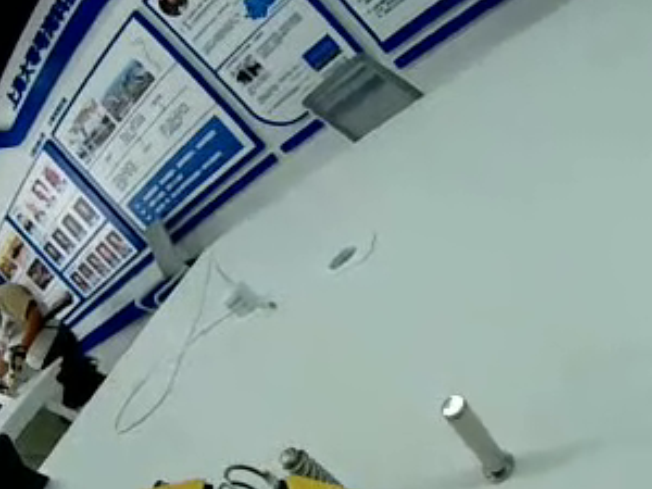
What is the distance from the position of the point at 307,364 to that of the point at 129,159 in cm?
268.4

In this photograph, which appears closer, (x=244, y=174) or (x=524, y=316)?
(x=524, y=316)

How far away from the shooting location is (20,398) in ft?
6.241

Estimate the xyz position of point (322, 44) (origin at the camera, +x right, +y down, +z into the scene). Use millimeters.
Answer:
(12, -973, 2085)

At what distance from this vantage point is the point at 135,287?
338.2cm

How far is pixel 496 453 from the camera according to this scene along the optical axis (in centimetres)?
19.1

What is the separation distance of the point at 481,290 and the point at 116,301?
373.5 centimetres

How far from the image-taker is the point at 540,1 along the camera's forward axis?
1.729 m

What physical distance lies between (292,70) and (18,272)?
337.7 cm

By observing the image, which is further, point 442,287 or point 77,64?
point 77,64

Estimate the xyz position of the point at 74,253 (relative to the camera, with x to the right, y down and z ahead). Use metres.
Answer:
(-2.038, 0.057, 3.335)

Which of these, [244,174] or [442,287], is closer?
[442,287]

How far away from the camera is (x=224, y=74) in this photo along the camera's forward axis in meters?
2.272

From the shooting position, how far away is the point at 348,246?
0.603 m

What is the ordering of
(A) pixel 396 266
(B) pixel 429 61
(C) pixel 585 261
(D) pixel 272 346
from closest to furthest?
(C) pixel 585 261, (A) pixel 396 266, (D) pixel 272 346, (B) pixel 429 61

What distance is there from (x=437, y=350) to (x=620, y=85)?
362 millimetres

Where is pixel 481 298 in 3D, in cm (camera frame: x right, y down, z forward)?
(11.7, 3.9, 32.7)

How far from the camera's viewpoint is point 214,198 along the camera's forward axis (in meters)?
2.749

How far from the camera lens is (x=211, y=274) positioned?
103.9 cm

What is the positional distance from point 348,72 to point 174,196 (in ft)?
5.252

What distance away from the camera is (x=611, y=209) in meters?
0.290

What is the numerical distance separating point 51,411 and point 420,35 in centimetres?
269.2

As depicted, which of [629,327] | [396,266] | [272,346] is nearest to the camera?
[629,327]
